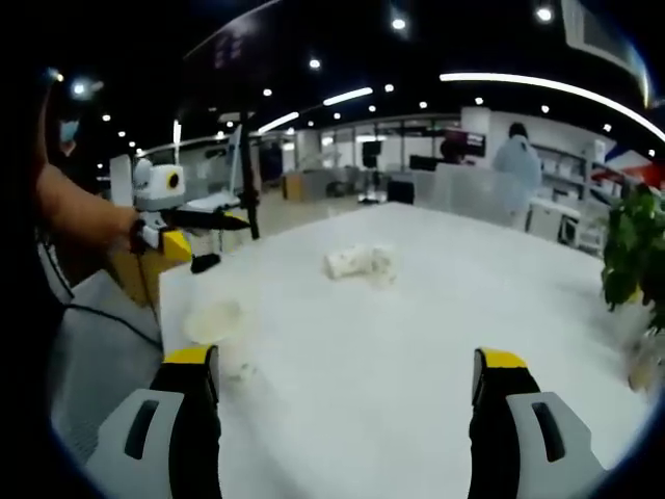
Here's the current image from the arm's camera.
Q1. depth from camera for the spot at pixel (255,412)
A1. Approx. 18.9 centimeters

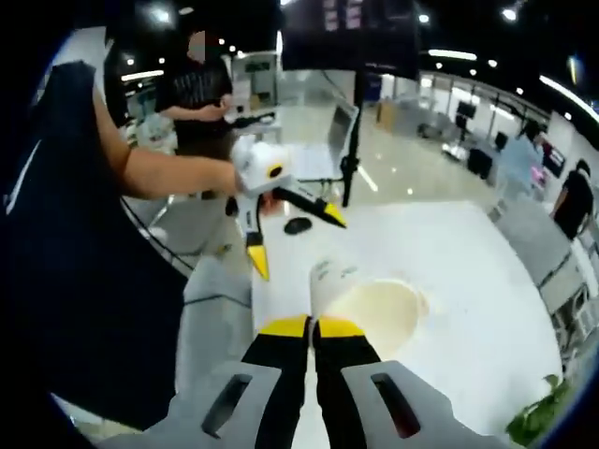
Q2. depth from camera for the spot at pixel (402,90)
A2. Approx. 381.9 centimeters

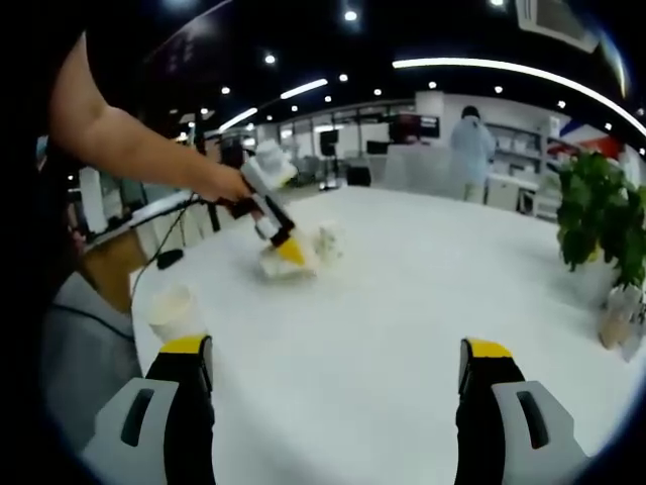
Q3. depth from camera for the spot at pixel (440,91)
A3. Approx. 349.5 centimeters

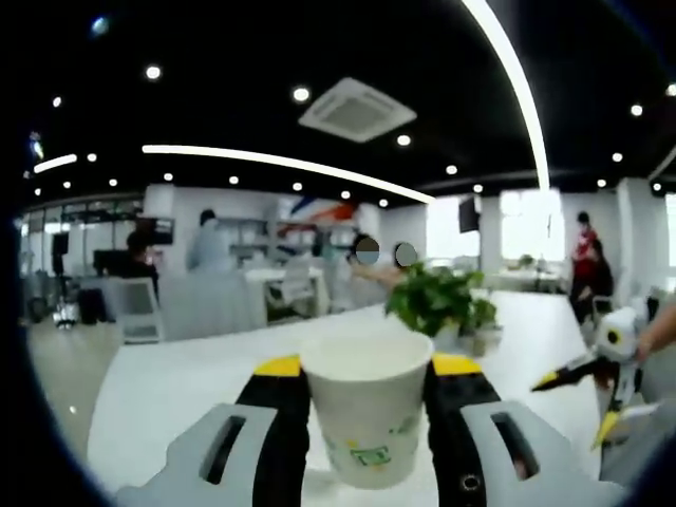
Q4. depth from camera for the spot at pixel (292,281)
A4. Approx. 272.2 centimeters

